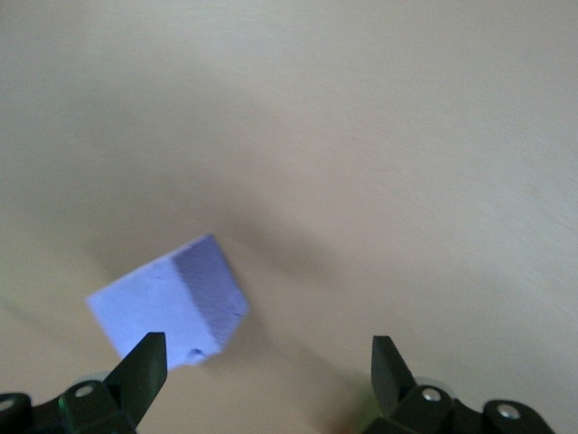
What distance lies between the blue-purple block and the tips of the gripper?
0.059m
